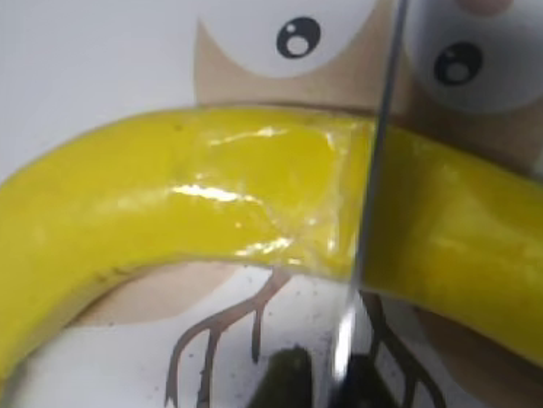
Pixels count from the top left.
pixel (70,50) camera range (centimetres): 17.3
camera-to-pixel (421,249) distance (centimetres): 12.6
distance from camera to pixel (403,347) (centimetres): 15.6
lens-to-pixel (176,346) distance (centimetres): 16.7
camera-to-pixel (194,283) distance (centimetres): 16.5
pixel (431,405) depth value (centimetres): 15.5
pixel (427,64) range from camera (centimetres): 15.5
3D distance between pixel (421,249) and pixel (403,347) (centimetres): 3.8
